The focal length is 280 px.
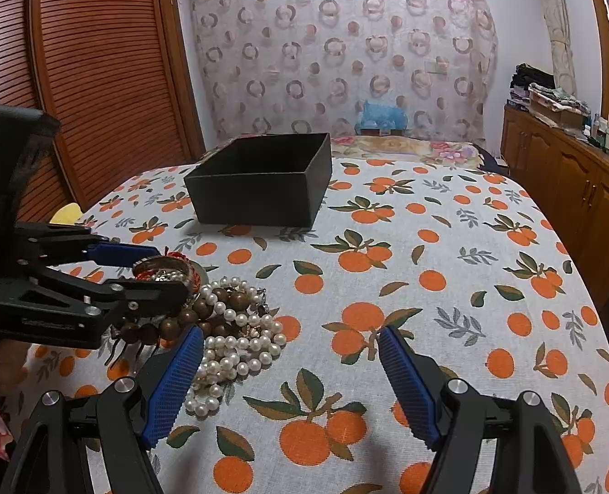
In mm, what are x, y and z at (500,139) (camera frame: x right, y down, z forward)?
(1544, -853, 1689)

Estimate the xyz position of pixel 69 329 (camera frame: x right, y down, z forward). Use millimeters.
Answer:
(-103, 36, 87)

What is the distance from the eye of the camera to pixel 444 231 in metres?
0.242

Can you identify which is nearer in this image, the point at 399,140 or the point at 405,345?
the point at 405,345

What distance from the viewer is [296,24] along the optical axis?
1586 mm

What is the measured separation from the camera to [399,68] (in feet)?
5.398

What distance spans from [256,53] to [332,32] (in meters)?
0.600

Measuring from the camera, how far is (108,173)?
2.861ft

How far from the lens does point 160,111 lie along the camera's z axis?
1.102 m

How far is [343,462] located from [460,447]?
0.084m

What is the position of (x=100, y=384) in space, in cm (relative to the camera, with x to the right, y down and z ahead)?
(-14.4, 9.7, 14.2)

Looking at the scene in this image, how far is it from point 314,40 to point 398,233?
2053 mm

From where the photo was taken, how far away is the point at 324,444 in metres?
0.115

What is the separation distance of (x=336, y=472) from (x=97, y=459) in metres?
0.141

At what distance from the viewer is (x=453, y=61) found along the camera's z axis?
1.462 meters

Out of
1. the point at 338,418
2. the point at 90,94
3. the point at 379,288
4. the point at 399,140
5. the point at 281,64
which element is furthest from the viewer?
the point at 281,64

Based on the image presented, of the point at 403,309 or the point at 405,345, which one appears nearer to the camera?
the point at 405,345

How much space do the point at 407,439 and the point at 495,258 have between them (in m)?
0.172

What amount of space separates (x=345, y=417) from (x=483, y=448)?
81mm

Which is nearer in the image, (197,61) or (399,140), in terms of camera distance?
(399,140)

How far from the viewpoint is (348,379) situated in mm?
144

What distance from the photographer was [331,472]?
0.336 feet

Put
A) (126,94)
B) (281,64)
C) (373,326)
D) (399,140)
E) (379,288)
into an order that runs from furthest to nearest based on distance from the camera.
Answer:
1. (281,64)
2. (399,140)
3. (126,94)
4. (379,288)
5. (373,326)
